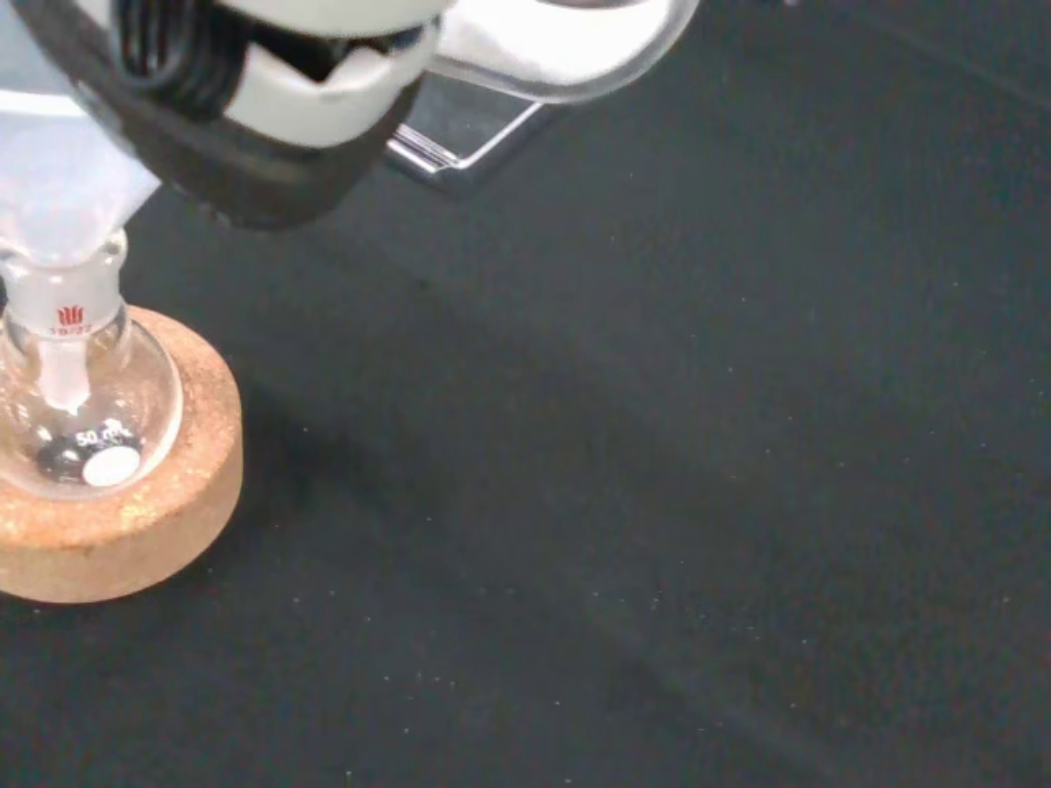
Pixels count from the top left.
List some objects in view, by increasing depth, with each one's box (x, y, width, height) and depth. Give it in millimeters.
1. white plastic funnel: [0, 0, 159, 268]; 167 mm
2. glass round-bottom flask: [0, 236, 182, 265]; 232 mm
3. clear plastic tray: [388, 76, 170, 116]; 394 mm

